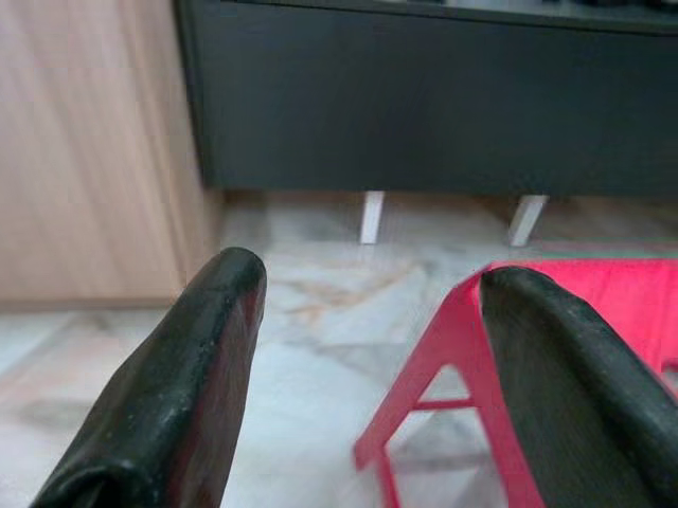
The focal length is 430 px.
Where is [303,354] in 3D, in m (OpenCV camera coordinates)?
(-0.065, 0.197, 0.841)

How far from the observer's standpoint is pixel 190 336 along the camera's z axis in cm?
6.6

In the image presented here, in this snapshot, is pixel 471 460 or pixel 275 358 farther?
pixel 275 358

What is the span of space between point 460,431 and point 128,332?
64.9 centimetres

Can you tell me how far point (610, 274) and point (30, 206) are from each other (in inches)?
29.75

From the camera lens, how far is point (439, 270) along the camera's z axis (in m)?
1.058

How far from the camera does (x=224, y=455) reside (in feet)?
0.241

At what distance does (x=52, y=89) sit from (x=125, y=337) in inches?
18.91

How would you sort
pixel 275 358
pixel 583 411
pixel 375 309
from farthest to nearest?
pixel 375 309 > pixel 275 358 > pixel 583 411

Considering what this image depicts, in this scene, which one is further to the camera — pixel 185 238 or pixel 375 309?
pixel 375 309

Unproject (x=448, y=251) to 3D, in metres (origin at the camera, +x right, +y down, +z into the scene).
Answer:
(0.291, -0.005, 1.115)

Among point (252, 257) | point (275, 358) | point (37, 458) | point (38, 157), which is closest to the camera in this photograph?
point (252, 257)

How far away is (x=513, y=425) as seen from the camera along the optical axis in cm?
8.6

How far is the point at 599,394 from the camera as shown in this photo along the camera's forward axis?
61mm

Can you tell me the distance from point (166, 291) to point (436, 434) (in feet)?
1.785

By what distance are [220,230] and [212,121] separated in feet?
1.152

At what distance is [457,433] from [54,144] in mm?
765

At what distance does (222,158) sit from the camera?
810 mm

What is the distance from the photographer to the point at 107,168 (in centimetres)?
60.6

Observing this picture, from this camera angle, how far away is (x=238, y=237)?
108.4 cm

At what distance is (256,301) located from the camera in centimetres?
9.5

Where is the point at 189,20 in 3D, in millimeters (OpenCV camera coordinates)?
(-220, -348, 640)

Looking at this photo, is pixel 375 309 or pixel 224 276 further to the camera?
pixel 375 309
